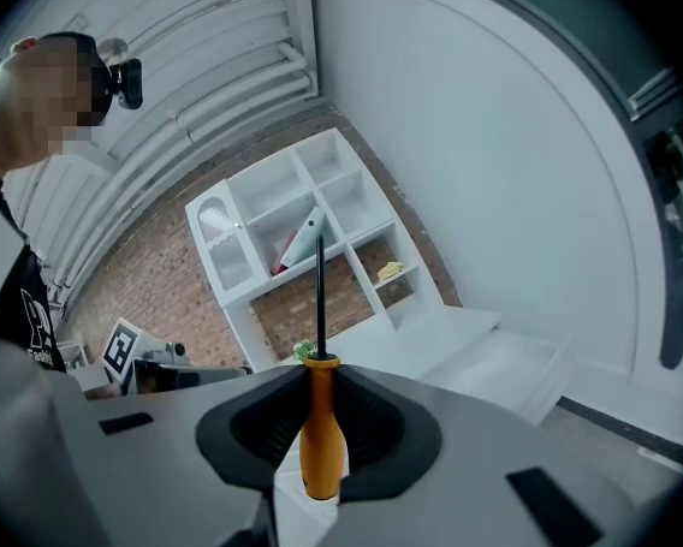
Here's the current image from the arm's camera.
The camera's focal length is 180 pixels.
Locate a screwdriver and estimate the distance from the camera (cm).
[321, 424], 7.9 cm
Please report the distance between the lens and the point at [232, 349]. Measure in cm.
107.6
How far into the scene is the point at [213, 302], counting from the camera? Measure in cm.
109.4
